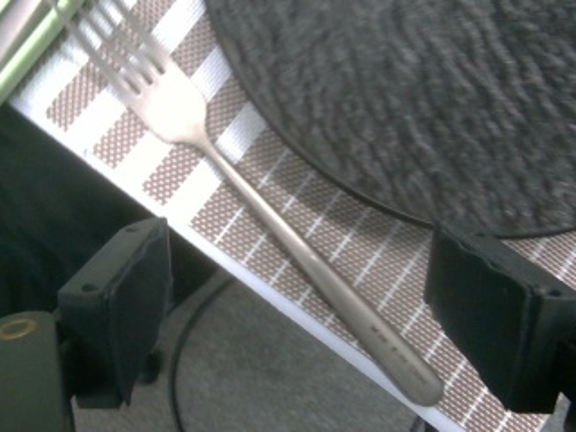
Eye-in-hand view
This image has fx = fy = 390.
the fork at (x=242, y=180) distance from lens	14.5 centimetres
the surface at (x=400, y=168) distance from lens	13.5 centimetres
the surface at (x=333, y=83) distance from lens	13.7 centimetres
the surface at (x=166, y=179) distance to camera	14.3 centimetres
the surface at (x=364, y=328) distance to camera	14.8 centimetres
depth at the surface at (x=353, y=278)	15.0 centimetres
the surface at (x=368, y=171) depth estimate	13.2 centimetres
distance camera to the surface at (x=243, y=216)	14.6 centimetres
